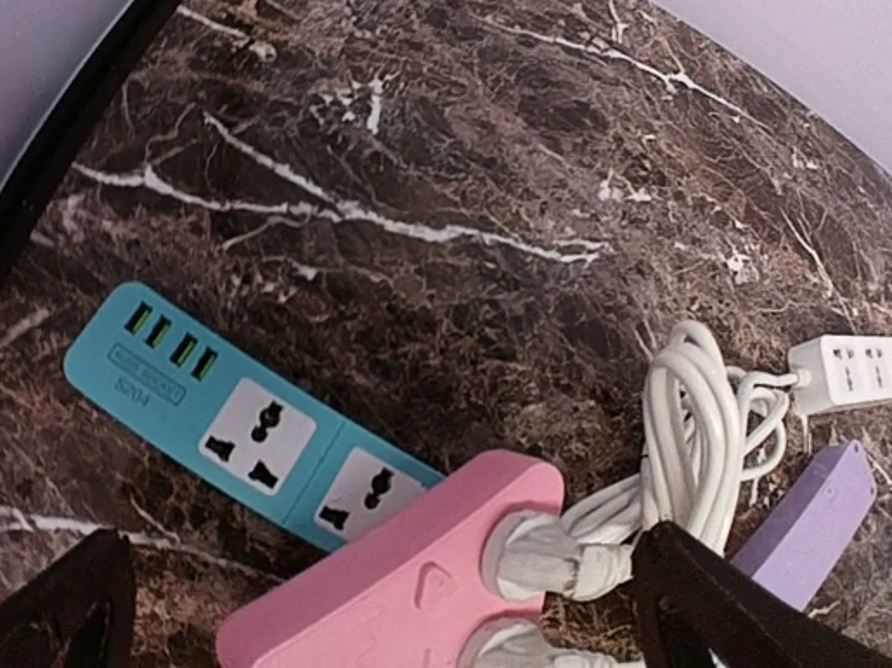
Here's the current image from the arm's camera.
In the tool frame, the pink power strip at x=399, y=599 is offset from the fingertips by zero centimetres to the right, eight centimetres down and four centimetres forward.
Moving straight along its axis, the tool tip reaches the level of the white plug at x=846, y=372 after nineteen centimetres.
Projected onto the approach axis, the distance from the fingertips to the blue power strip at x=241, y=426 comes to ten centimetres.
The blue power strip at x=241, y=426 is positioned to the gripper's left.
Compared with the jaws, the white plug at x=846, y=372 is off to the right.
